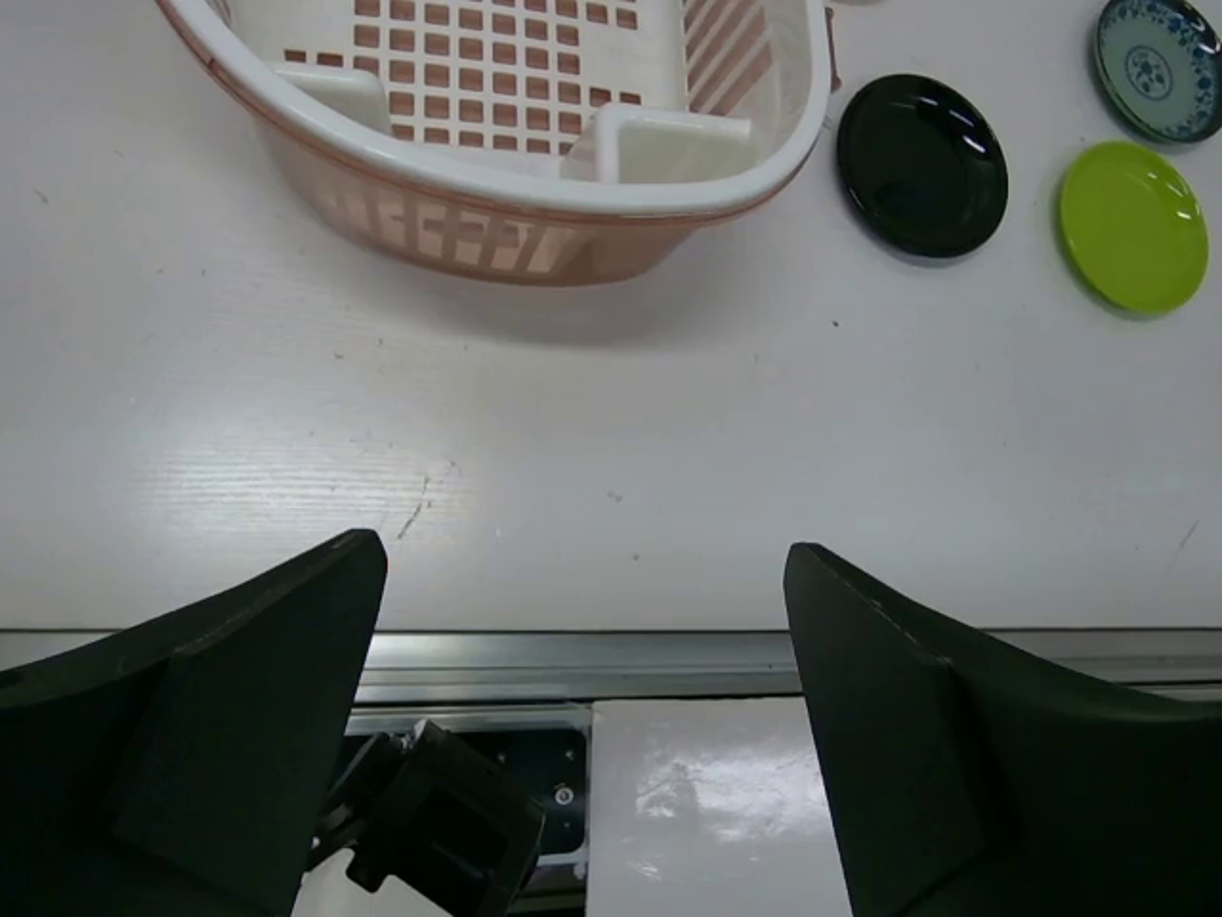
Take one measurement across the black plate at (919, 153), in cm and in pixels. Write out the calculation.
True size ≈ 14.5 cm
Opposite edges: (871, 85), (973, 246)
Size in pixels = √((973 − 871)² + (246 − 85)²) = 191 px
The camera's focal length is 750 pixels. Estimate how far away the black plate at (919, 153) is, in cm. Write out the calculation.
Distance = focal length × true size ÷ size in pixels = 750 × 14.5 ÷ 191 = 56.9 cm
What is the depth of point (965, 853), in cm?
7.3
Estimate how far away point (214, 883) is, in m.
0.09
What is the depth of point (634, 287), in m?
0.51
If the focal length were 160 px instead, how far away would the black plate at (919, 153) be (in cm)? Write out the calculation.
Distance = focal length × true size ÷ size in pixels = 160 × 14.5 ÷ 191 = 12.1 cm
